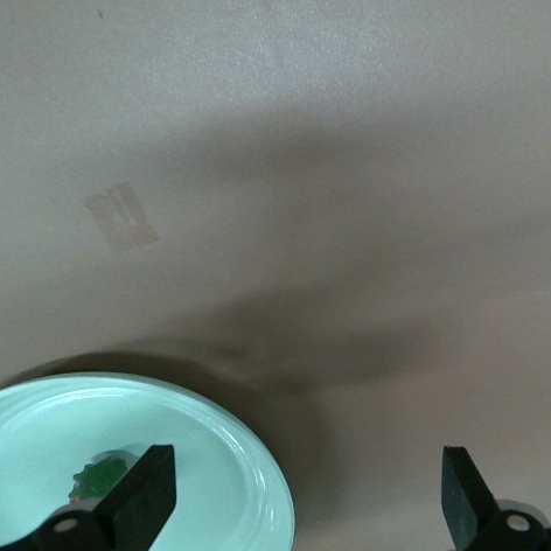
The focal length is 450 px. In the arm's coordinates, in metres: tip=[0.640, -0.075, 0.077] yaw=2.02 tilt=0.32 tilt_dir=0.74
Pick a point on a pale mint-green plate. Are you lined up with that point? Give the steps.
Pale mint-green plate: pixel (33, 432)
Where the gripper would land: (303, 341)
Error right in the image ≈ -0.147 m
Error up in the image ≈ -0.042 m
Image right, in the arm's axes = (cos(yaw), sin(yaw)) = (cos(2.02), sin(2.02)) = (-0.434, 0.901)
Image up, in the arm's axes = (-sin(yaw), cos(yaw)) = (-0.901, -0.434)
Move = error right × image right + error up × image up = -0.147 × (-0.434, 0.901) + (-0.042) × (-0.901, -0.434) = (0.102, -0.114) m
Target = tip + move = (0.640, -0.075) + (0.102, -0.114) = (0.742, -0.189) m
Distance to move = √(0.102² + (-0.114)²) = 0.153 m
Lined up (within 0.02 m)? 0.153 ≥ 0.02, so no
